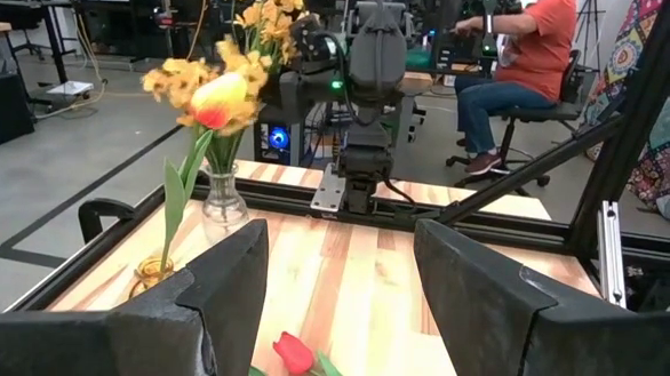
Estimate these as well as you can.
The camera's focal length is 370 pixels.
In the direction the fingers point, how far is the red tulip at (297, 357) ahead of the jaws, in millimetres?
roughly 206 millimetres
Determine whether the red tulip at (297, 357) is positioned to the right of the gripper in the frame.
no
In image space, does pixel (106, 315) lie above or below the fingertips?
below
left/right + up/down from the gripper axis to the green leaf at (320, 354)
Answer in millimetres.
right: 3 millimetres and down: 278 millimetres
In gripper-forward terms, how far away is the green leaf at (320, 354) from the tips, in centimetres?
roughly 22.5 centimetres
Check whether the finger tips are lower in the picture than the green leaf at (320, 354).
no
